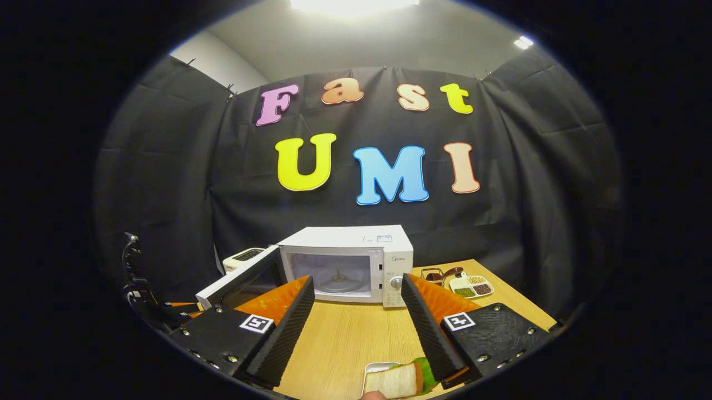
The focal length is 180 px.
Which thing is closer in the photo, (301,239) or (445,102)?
(301,239)

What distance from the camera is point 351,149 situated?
828mm

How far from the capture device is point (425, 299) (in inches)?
4.01

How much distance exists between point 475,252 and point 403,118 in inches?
35.42

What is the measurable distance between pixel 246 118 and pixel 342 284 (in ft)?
3.767

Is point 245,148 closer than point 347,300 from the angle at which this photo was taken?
No

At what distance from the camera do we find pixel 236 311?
0.214 ft

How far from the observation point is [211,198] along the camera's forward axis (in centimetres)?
81.0

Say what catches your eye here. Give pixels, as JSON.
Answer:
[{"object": "sandwich", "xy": [396, 380]}, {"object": "small white tray", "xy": [371, 369]}]

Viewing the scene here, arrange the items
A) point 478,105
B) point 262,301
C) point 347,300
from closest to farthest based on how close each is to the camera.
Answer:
point 262,301 < point 347,300 < point 478,105

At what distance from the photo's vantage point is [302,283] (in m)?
0.133

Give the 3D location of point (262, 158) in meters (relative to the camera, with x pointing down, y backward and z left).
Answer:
(-0.281, -0.833, 0.507)

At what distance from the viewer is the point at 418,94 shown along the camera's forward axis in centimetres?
80.4

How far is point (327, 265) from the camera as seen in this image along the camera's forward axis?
0.523 meters

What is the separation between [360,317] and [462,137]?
1.032 meters

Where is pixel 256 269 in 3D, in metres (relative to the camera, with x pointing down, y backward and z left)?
(0.170, -0.337, 0.230)

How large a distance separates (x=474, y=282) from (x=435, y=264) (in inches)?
11.14

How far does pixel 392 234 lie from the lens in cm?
59.7
